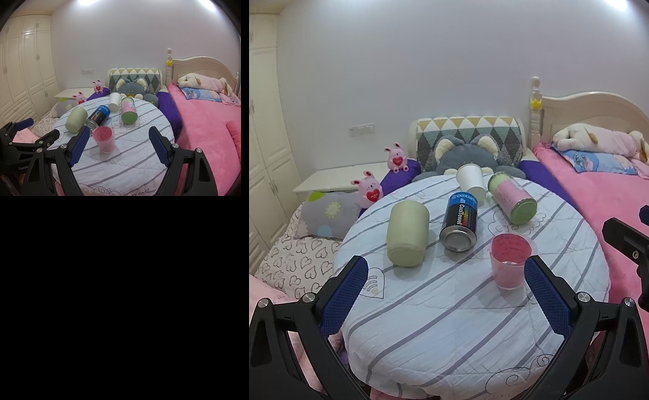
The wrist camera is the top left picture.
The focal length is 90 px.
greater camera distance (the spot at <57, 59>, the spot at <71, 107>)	The spot at <57, 59>.
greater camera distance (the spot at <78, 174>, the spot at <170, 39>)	The spot at <170, 39>.
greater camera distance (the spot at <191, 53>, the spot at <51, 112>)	The spot at <51, 112>.
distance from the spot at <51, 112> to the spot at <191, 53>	2.37 m.
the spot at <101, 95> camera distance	1.04 m.
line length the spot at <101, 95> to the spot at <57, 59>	1.43 m.
